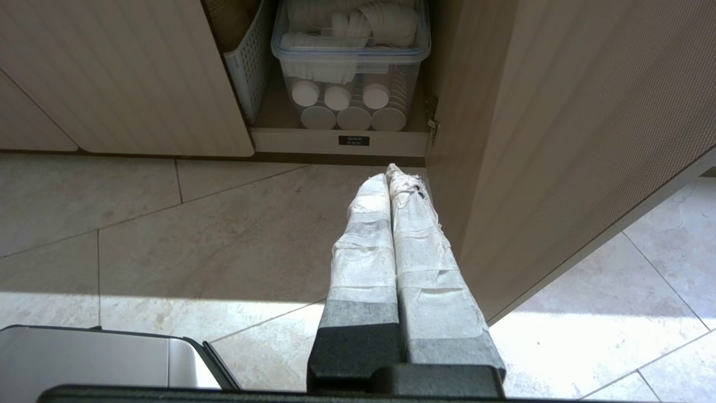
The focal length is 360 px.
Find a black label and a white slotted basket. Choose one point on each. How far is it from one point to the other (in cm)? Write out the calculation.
Black label: pixel (347, 140), depth: about 82.5 cm
White slotted basket: pixel (249, 60), depth: about 76.3 cm
Gap across the image: about 26.0 cm
Depth gap = 82.5 - 76.3 = 6.2 cm
Total distance = sqrt(gap across the image^2 + depth gap^2) = sqrt(26.0^2 + 6.2^2) = 26.7 cm
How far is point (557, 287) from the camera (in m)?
0.758
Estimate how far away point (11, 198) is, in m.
0.840
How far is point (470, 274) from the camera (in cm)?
59.5
